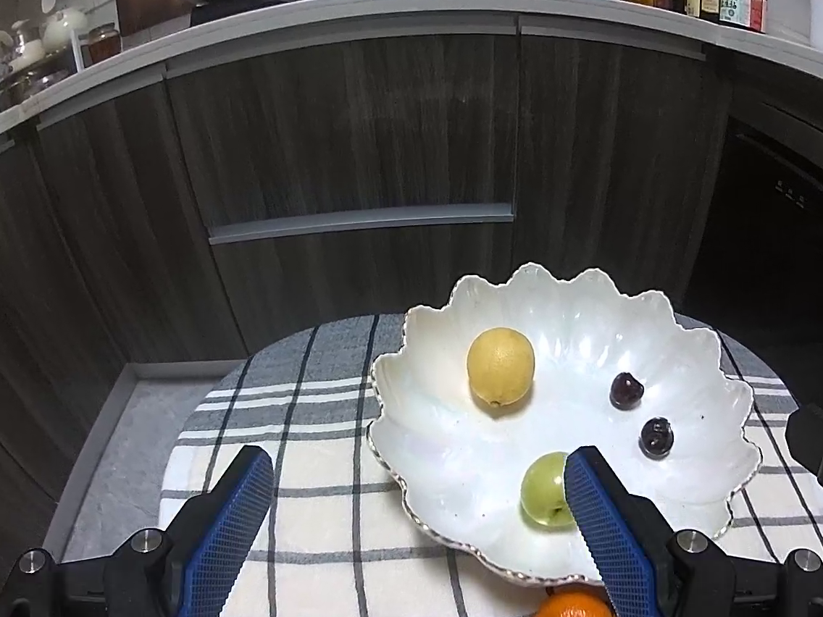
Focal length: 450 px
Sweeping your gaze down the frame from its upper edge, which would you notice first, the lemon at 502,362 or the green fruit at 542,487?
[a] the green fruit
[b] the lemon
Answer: [b]
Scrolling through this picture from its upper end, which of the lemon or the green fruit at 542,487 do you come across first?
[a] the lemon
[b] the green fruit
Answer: [a]
